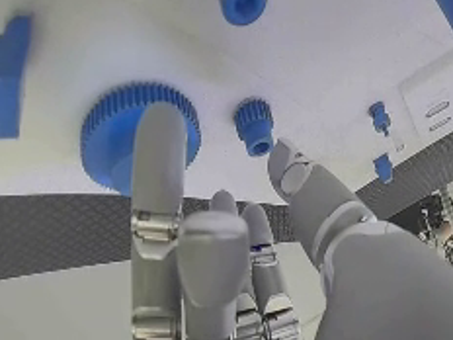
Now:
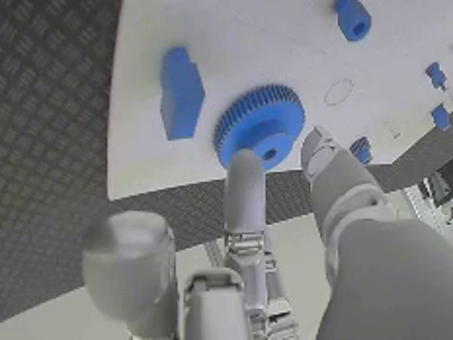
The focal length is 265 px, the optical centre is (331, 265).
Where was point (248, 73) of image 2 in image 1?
[117, 62]
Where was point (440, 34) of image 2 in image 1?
[387, 64]
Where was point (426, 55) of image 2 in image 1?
[369, 90]
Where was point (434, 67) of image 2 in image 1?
[378, 107]
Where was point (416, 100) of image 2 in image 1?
[355, 142]
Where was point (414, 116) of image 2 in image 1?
[353, 161]
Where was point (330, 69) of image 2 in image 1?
[236, 77]
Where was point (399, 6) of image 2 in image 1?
[332, 8]
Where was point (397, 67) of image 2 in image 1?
[330, 95]
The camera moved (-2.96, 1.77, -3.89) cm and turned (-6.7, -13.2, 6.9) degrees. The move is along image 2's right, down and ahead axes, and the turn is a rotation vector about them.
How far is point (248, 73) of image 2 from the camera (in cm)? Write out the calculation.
Match in image 1: (117, 62)
Lens distortion: too large to triangulate
Estimated depth ≈ 12.0 cm
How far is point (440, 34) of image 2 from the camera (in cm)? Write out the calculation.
Match in image 1: (387, 64)
Lens distortion: too large to triangulate
Estimated depth ≈ 16.5 cm
